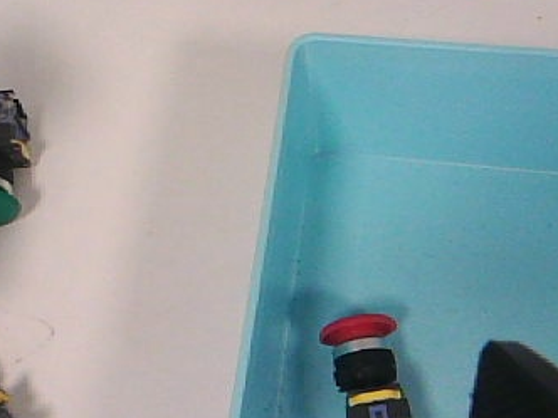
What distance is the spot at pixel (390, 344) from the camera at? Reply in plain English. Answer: Maybe 43.7 cm.
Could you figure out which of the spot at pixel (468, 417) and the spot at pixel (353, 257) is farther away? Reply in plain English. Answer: My answer is the spot at pixel (353, 257).
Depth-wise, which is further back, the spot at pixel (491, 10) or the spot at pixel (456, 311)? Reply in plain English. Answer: The spot at pixel (491, 10).
